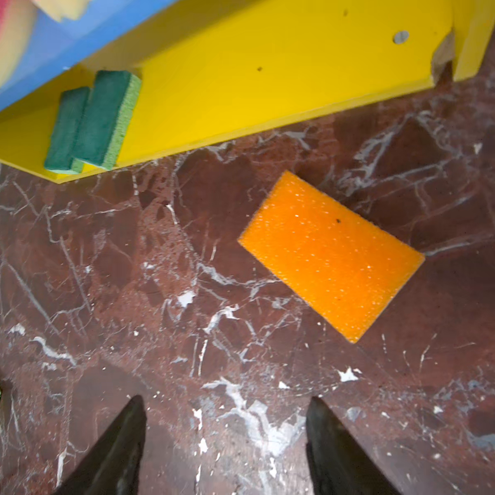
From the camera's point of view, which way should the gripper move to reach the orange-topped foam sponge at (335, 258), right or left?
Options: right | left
right

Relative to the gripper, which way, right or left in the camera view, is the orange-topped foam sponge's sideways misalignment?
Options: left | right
right

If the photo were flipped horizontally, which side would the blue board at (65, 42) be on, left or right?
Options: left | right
right

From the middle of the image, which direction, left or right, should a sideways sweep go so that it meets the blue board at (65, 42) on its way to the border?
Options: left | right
left

